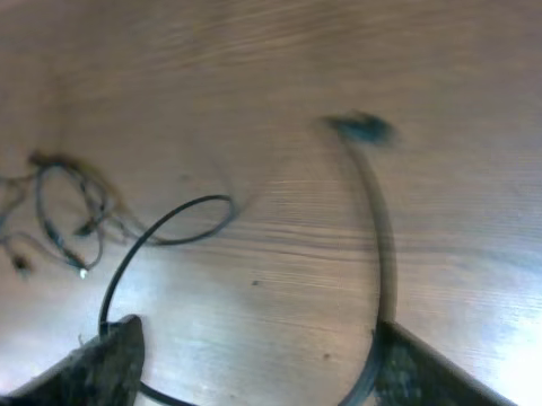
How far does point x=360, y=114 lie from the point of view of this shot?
Approx. 27.0 centimeters

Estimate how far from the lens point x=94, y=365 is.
Approx. 6.5 centimeters

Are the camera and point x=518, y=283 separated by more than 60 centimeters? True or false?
False

